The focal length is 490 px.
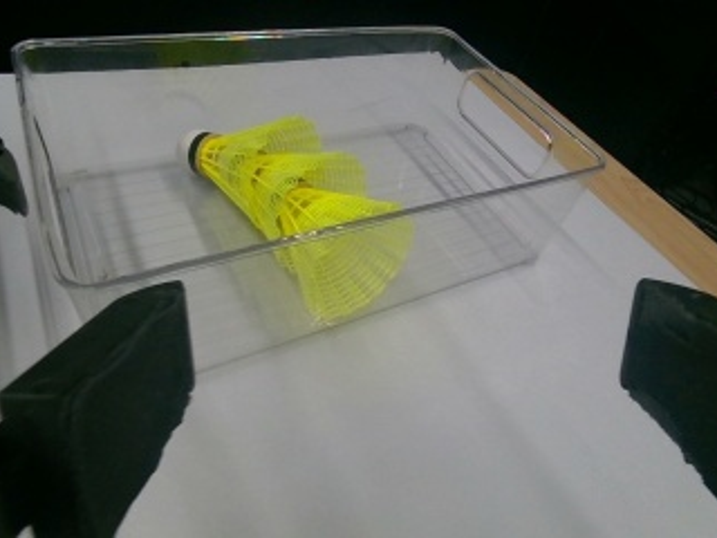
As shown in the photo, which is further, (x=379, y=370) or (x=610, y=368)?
(x=610, y=368)

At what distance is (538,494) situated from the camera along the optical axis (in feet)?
0.692

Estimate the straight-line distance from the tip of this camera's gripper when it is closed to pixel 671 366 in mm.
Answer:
54

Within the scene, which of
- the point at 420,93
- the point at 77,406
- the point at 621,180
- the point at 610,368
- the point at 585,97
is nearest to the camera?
the point at 77,406

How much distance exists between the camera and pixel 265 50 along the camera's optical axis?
0.282m

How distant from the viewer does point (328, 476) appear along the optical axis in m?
0.199

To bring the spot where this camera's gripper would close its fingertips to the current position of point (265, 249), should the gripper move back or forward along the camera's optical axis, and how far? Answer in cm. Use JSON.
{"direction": "forward", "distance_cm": 5.8}

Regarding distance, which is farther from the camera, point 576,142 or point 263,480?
point 576,142

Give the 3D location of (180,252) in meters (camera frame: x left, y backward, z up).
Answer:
(0.094, -0.259, 0.009)

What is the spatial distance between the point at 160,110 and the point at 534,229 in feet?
0.740

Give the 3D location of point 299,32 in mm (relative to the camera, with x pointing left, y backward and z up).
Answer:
(35, -286, 139)

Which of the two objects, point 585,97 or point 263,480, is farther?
point 585,97

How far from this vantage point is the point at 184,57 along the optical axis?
0.860 ft

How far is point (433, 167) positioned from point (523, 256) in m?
0.101

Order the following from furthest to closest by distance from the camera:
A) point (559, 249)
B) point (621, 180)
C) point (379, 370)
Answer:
point (621, 180)
point (559, 249)
point (379, 370)

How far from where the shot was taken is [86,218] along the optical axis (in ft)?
0.859

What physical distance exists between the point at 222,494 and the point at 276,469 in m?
0.022

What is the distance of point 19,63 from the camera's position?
0.212 meters

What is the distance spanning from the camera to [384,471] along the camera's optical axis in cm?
20.4

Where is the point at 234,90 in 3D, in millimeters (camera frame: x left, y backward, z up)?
(75, -295, 108)

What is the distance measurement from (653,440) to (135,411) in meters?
0.255

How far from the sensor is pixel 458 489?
0.673ft

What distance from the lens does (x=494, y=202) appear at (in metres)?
0.223

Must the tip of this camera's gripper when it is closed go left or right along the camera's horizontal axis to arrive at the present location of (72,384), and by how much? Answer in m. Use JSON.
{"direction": "left", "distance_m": 0.044}

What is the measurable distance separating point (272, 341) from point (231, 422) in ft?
0.132

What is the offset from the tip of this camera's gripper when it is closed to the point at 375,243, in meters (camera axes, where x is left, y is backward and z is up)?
(0.003, -0.092, 0.017)

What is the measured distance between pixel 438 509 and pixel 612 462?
9.2 centimetres
